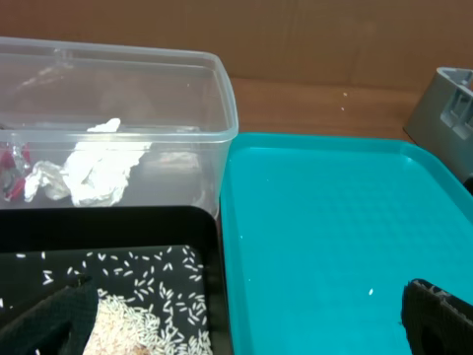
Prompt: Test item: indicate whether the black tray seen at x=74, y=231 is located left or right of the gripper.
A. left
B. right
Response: A.

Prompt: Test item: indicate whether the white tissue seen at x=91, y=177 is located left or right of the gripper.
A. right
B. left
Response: B.

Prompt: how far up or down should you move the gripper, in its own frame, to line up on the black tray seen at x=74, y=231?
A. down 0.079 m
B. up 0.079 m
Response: A.

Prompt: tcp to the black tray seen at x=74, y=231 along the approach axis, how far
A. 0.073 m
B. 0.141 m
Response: B.

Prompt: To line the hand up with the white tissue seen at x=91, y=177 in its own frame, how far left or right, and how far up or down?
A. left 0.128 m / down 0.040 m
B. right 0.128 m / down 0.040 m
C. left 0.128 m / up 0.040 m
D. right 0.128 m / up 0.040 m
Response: A.

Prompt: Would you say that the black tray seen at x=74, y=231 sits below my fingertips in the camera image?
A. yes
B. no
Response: B.

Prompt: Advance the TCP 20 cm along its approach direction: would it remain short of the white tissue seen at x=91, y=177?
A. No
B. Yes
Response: A.

